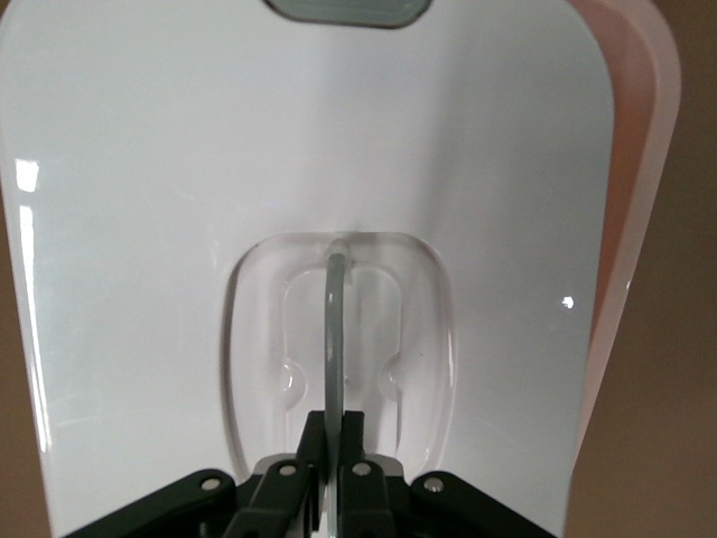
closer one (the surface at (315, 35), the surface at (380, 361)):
The surface at (315, 35)
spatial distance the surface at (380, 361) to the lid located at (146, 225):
12.6 cm
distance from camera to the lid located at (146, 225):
19.6 cm
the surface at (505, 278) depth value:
20.7 cm
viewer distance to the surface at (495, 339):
21.4 cm
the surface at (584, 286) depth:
20.9 cm
